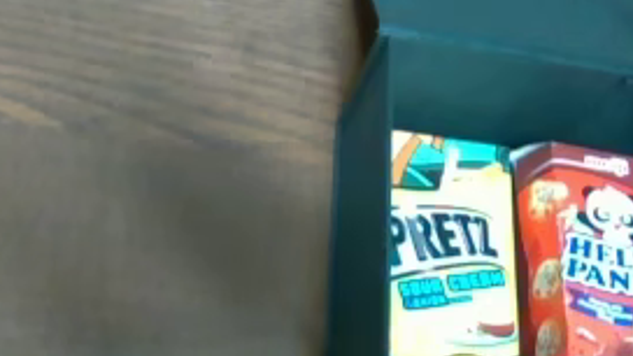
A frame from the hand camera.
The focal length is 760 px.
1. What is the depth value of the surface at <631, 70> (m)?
~0.394 m.
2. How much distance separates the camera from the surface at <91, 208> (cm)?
~37.6 cm.
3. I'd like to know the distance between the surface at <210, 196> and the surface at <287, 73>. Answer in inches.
~3.7 in.
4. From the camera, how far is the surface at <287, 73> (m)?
~0.446 m.
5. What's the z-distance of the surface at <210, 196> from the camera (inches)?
~15.6 in.
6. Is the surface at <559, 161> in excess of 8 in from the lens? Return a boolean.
True
